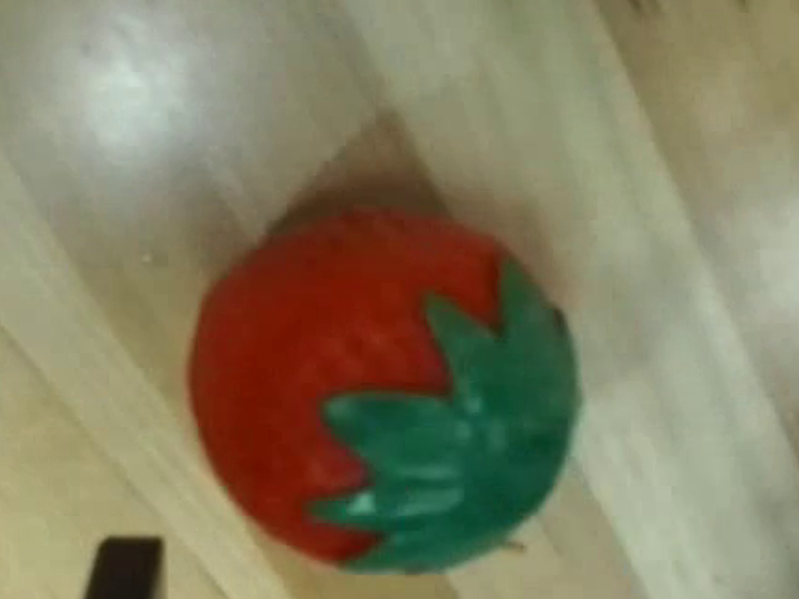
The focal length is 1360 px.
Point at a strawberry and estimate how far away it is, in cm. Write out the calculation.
Location: (381, 361)
Edge pixels: (191, 390), (577, 390)
Apparent span = 577 − 191 = 386 px
True span ≈ 4.6 cm
Distance from the camera = focal length × true span ÷ apparent span = 1360 × 4.6 ÷ 386 = 16.2 cm
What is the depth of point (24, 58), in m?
0.18
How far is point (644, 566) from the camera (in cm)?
19.4
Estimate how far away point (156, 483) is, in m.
0.21
